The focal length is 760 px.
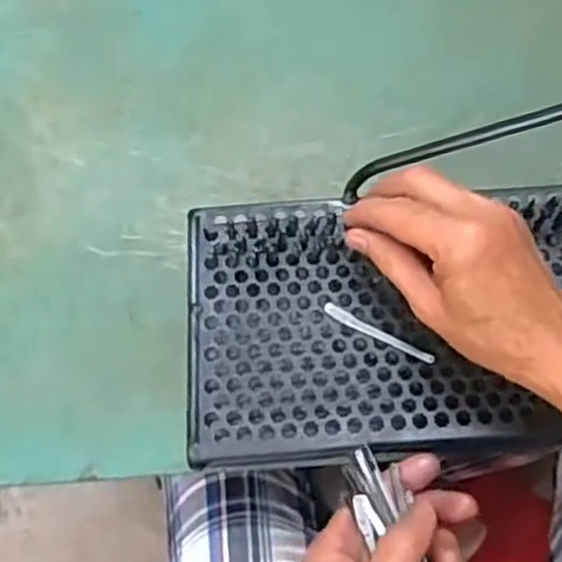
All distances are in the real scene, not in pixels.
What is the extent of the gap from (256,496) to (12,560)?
2.099ft

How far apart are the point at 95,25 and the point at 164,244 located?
0.594 ft

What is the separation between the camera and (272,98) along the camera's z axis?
55.0 centimetres

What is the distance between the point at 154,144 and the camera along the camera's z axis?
21.40 inches

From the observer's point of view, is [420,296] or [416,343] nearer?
[420,296]

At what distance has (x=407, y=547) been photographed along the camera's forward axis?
0.35 m

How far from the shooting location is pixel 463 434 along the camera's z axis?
16.29 inches

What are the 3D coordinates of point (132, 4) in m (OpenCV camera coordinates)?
(-0.112, -0.209, 0.570)

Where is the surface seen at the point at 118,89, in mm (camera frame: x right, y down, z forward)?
(-117, -139, 555)

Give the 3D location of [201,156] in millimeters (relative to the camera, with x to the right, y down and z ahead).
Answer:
(-55, -89, 541)

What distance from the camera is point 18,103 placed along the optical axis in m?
0.56

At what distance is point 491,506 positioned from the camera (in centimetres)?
80.8

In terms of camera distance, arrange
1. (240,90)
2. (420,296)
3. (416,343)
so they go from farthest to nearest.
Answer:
(240,90), (416,343), (420,296)

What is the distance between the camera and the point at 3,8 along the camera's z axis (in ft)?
1.88

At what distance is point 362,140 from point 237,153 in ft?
0.29

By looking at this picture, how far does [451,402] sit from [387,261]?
91mm

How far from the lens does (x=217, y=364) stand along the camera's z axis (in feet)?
1.41

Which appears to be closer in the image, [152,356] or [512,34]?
[152,356]

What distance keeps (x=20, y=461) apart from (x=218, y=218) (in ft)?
0.62

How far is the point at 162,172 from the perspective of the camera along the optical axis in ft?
1.76

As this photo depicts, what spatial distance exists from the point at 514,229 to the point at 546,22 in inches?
11.38

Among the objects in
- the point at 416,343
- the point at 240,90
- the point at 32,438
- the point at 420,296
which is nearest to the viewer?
the point at 420,296

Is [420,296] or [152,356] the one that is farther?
[152,356]
